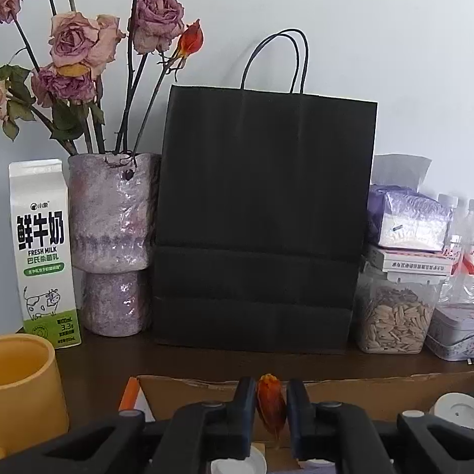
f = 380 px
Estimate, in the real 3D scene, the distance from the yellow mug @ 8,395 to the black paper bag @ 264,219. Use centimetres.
About 33.0 centimetres apart.

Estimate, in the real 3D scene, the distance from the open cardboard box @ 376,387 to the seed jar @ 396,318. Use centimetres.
About 19.8 centimetres apart.

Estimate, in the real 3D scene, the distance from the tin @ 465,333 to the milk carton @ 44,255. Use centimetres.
About 55.1 centimetres apart.

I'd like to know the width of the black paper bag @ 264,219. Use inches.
Probably around 9.9 inches.

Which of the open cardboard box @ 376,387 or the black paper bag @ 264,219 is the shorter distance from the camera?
the open cardboard box

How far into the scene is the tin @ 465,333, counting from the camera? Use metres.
The depth is 0.479 metres.

